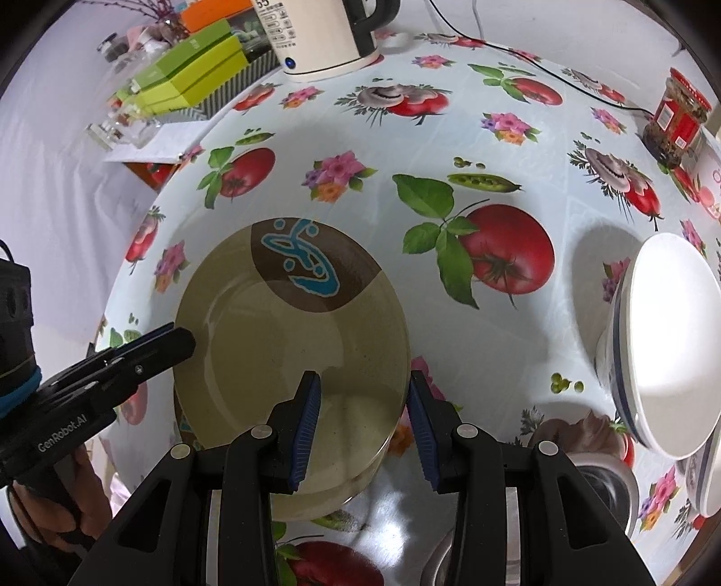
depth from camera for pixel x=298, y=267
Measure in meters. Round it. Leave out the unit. 0.14
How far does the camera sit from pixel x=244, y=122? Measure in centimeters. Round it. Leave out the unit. 28
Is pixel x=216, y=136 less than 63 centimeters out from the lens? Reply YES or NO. YES
